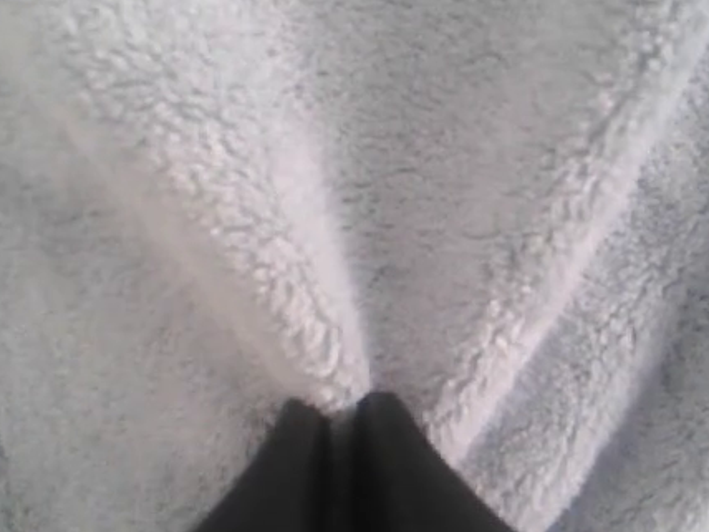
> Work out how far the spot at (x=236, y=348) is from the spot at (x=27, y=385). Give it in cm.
3.2 centimeters.
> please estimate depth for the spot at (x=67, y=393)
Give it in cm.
12.4 centimeters.
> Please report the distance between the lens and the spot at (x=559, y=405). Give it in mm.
125 millimeters.
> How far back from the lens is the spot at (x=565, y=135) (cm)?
11.4 centimeters.
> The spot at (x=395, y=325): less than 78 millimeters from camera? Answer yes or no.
No.
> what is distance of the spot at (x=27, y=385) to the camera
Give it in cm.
12.3 centimeters.
